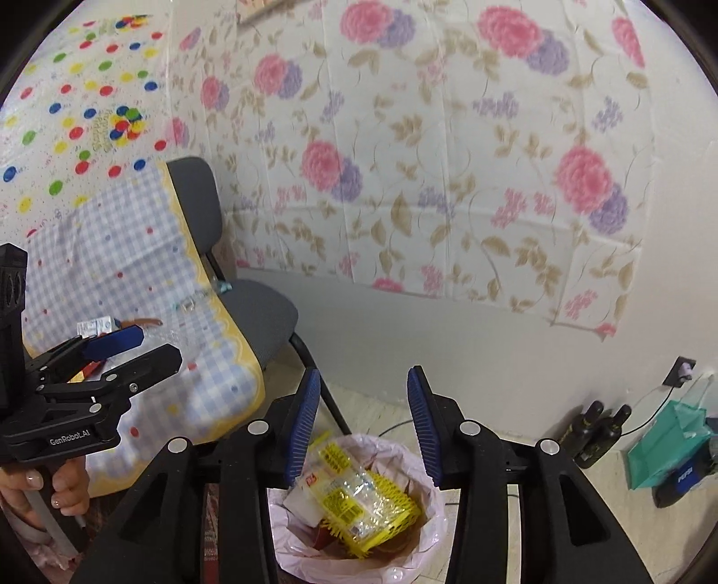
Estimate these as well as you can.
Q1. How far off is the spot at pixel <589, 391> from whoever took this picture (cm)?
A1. Maybe 46.8 cm.

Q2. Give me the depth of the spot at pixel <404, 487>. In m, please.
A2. The spot at pixel <404, 487> sits about 0.428 m away.

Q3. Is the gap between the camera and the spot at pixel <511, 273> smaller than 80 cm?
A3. Yes.

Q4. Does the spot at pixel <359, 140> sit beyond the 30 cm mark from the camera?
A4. Yes.

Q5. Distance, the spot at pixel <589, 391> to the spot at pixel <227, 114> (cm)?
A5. The distance is about 115.4 cm.

